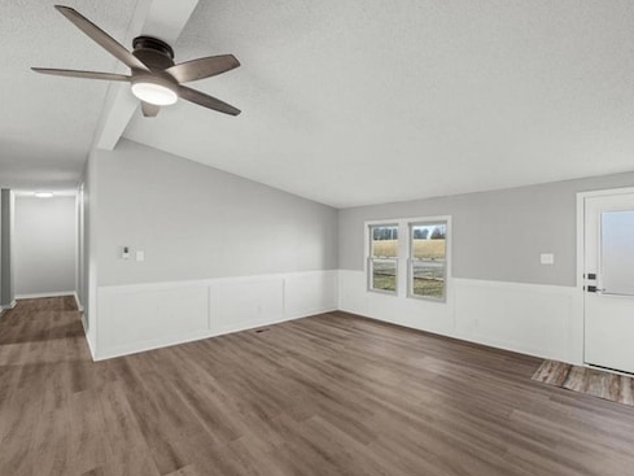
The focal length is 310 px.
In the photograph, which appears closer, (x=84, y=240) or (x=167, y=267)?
(x=167, y=267)

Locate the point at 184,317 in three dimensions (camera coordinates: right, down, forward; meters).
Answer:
(-1.98, 1.20, 4.68)

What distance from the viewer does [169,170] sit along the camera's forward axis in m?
4.62

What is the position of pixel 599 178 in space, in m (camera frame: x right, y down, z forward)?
(3.37, -0.70, 3.69)

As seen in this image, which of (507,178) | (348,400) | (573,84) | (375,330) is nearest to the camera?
(573,84)

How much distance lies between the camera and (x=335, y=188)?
5595mm

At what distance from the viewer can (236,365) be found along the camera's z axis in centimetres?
374

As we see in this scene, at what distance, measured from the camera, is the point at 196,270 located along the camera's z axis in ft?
15.9

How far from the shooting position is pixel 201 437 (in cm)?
229

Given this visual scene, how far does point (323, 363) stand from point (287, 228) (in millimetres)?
2981

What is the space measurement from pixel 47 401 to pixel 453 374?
4.07 metres

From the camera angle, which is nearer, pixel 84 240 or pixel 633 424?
pixel 633 424

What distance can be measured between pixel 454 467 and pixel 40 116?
16.1 feet

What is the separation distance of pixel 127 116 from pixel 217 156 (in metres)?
1.55

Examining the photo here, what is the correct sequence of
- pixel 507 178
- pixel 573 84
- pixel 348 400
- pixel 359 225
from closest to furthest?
pixel 573 84, pixel 348 400, pixel 507 178, pixel 359 225

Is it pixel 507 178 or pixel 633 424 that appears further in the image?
pixel 507 178

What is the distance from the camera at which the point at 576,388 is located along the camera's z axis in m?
3.07

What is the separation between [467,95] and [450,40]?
62 cm

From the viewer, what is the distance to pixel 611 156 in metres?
3.20

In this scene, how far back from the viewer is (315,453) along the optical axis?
210cm

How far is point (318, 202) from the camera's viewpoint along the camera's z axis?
671 cm

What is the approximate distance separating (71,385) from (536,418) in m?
4.41

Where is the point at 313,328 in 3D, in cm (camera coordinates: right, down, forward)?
(-6, 161, 541)
